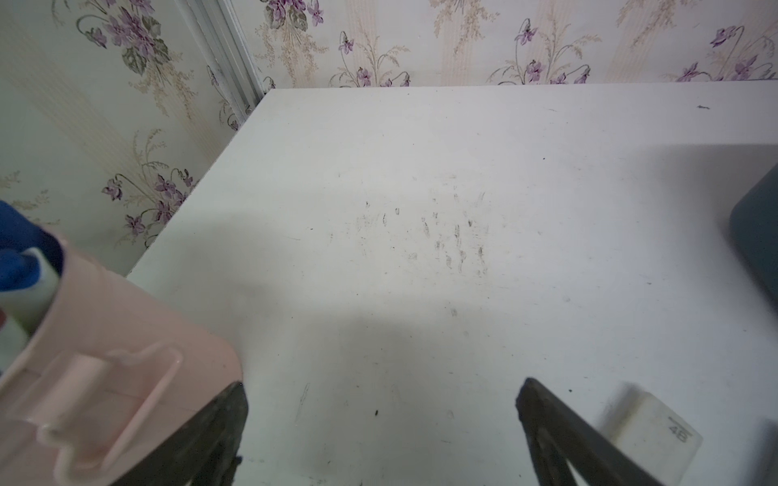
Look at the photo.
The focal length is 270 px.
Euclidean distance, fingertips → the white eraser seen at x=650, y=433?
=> It measures 15.0 centimeters.
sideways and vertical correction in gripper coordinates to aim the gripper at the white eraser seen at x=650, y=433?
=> The gripper should go 13.7 centimeters right and 5.8 centimeters down.
